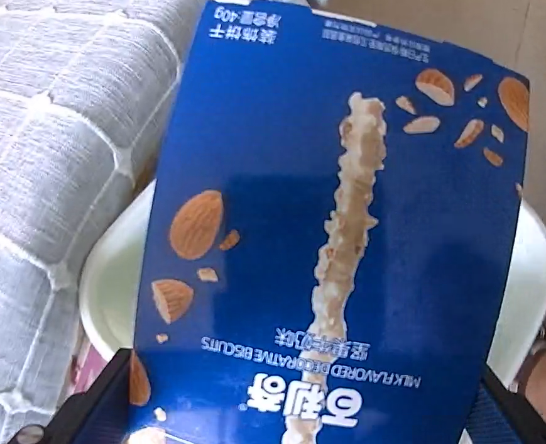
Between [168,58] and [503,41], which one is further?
[503,41]

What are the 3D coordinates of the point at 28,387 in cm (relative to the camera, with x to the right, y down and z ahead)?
(-11.7, 7.5, 14.3)

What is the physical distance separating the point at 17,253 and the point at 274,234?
0.386 ft

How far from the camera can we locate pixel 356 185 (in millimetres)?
83

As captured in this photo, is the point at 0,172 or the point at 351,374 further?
the point at 0,172

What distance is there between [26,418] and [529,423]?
199 millimetres

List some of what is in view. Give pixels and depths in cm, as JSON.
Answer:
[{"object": "blue box", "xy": [325, 292], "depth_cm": 8.3}]

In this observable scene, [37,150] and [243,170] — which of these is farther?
[37,150]

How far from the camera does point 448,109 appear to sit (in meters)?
0.081

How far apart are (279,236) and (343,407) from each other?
4.3 cm

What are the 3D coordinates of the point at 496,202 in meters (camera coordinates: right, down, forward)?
(0.052, -0.005, 0.080)

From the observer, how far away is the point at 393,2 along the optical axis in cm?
63.5

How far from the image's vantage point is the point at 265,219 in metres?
0.085

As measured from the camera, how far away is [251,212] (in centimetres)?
8.5

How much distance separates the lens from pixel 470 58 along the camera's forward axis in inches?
3.18

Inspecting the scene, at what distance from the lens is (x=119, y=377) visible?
83 mm

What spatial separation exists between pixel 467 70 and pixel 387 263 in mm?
51

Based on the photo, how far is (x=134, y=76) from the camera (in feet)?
0.585
